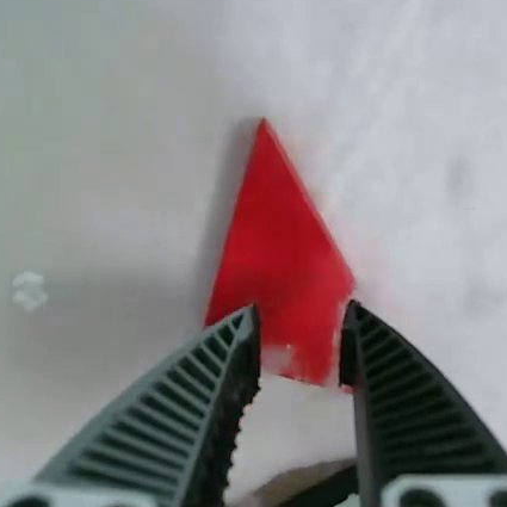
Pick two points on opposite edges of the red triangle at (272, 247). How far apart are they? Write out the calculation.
Real size ≈ 3.4 cm
Endpoints: (226, 237), (349, 266)
Size in the image = √((349 − 226)² + (266 − 237)²) = 126 px
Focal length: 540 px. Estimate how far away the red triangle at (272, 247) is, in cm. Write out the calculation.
Distance = focal length × real size / size in the image = 540 × 3.4 / 126 = 14.6 cm
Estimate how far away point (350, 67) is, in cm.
12.9
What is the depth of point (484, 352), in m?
0.156
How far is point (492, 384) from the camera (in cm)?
16.0
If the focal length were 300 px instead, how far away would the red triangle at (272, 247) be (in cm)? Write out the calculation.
Distance = focal length × real size / size in the image = 300 × 3.4 / 126 = 8.1 cm
